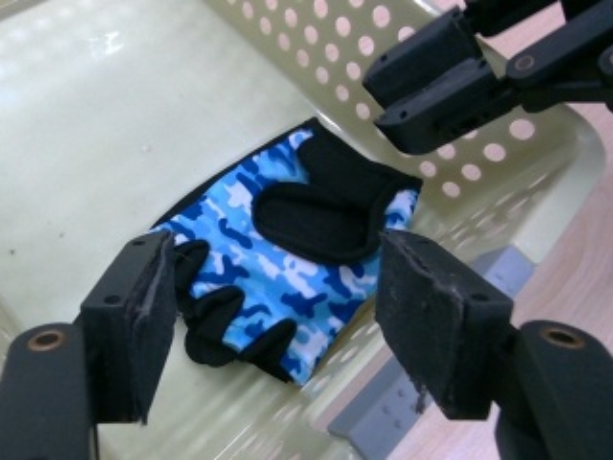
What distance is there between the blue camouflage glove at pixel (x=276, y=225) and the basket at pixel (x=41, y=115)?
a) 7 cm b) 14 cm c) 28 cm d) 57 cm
b) 14 cm
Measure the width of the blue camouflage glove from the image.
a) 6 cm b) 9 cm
b) 9 cm
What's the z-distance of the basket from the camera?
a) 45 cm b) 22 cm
b) 22 cm
